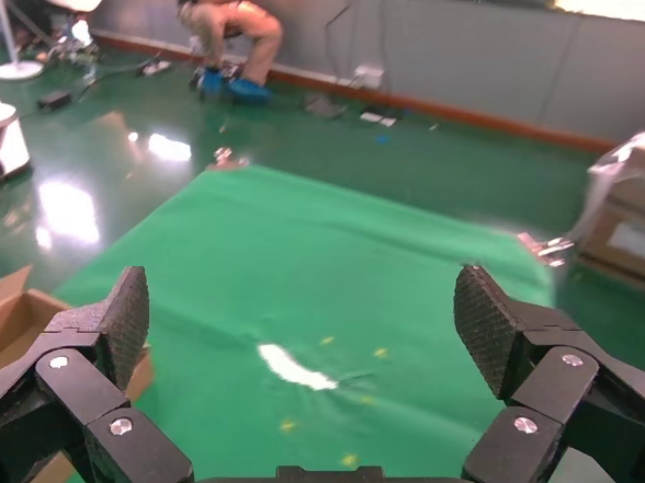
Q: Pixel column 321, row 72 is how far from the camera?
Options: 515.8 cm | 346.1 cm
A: 346.1 cm
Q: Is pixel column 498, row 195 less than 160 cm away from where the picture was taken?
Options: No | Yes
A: No
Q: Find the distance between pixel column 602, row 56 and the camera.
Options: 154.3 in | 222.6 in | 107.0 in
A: 107.0 in
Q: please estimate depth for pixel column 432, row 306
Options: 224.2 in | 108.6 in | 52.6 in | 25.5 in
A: 25.5 in
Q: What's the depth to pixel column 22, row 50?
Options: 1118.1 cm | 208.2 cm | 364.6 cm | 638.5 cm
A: 364.6 cm
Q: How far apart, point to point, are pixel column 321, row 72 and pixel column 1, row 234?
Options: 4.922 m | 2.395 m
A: 2.395 m
